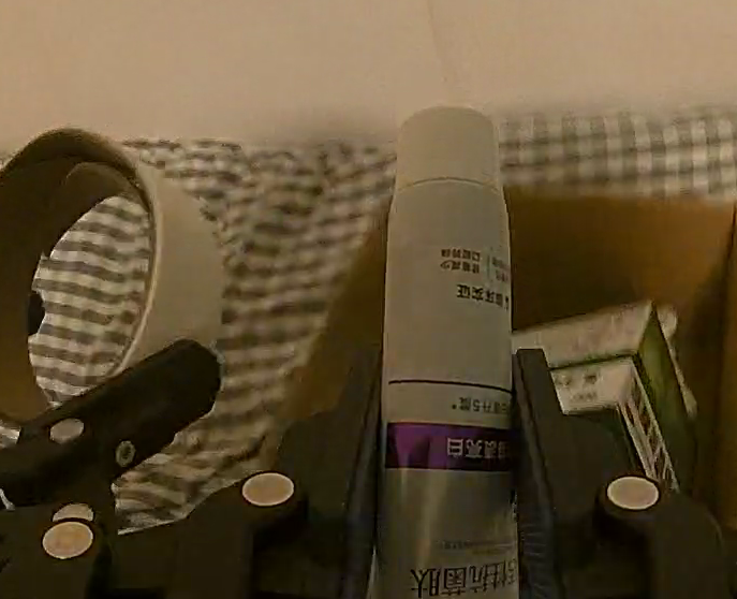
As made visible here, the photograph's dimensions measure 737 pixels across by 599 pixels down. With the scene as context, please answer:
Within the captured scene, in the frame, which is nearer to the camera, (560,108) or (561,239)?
(561,239)

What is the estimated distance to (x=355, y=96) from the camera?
1.654 ft

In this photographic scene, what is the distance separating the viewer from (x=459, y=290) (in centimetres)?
11.6

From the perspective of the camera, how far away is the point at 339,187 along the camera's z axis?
0.482m

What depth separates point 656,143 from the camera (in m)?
0.401

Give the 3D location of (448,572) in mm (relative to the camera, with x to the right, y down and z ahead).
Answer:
(12, 45, 100)

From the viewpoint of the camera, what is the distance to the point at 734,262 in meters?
0.269

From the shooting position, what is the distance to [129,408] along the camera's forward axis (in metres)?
0.135

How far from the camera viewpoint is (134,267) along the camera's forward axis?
0.504 meters

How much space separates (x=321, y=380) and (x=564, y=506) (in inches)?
8.68

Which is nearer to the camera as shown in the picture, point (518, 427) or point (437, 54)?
point (518, 427)

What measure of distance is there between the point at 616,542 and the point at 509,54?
430 mm

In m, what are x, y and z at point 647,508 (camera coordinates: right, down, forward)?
(0.034, 0.028, 0.076)

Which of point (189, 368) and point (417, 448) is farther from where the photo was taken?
point (189, 368)

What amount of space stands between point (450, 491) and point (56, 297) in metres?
0.474

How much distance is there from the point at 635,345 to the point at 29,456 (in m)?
0.201

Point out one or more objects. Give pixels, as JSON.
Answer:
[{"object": "ring", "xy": [171, 259]}]

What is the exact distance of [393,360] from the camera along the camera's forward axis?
114 mm
